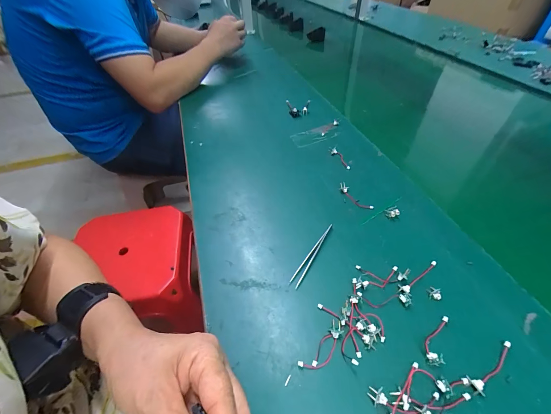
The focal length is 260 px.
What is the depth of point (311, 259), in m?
0.321
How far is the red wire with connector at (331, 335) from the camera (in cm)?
25.0
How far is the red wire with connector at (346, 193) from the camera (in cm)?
38.4
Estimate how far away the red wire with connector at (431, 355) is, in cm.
25.2
